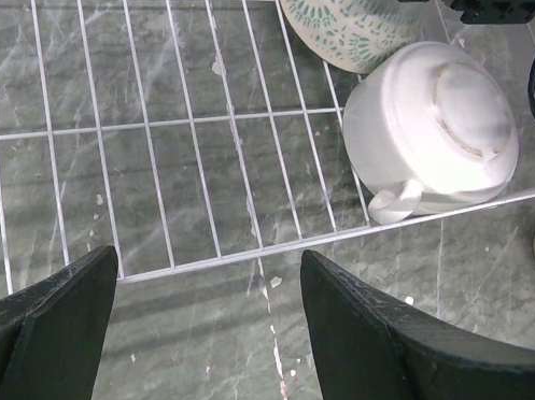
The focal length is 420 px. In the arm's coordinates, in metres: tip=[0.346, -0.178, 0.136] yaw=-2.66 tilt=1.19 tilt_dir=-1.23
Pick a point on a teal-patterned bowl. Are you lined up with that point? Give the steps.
Teal-patterned bowl: at (338, 4)
Where the gripper would land, going straight down: (152, 291)
Gap right in the picture: about 0.094 m
Gap up in the picture: about 0.171 m
Picture right, in the arm's axes = (cos(yaw), sin(yaw)) = (cos(-2.66), sin(-2.66)) = (-0.886, -0.463)
Picture up, in the arm's axes = (-sin(yaw), cos(yaw)) = (0.463, -0.886)
Move = gap right * picture right + gap up * picture up = 0.094 * (-0.886, -0.463) + 0.171 * (0.463, -0.886) = (-0.004, -0.195) m
Target = tip + move = (0.346, -0.178) + (-0.004, -0.195) = (0.342, -0.373) m
Distance to move = sqrt((-0.004)^2 + (-0.195)^2) = 0.195 m
Lined up (within 0.02 m)? 0.195 >= 0.02, so no
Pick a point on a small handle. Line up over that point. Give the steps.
Small handle: at (389, 209)
Where the gripper would land, going straight down: (152, 291)
Gap right in the picture: about 0.122 m
Gap up in the picture: about 0.044 m
Picture right, in the arm's axes = (cos(yaw), sin(yaw)) = (cos(-2.66), sin(-2.66)) = (-0.886, -0.463)
Picture up, in the arm's axes = (-sin(yaw), cos(yaw)) = (0.463, -0.886)
Move = gap right * picture right + gap up * picture up = 0.122 * (-0.886, -0.463) + 0.044 * (0.463, -0.886) = (-0.088, -0.095) m
Target = tip + move = (0.346, -0.178) + (-0.088, -0.095) = (0.258, -0.273) m
Distance to move = sqrt((-0.088)^2 + (-0.095)^2) = 0.129 m
Lined up to begin with (within 0.02 m)? 0.129 >= 0.02, so no
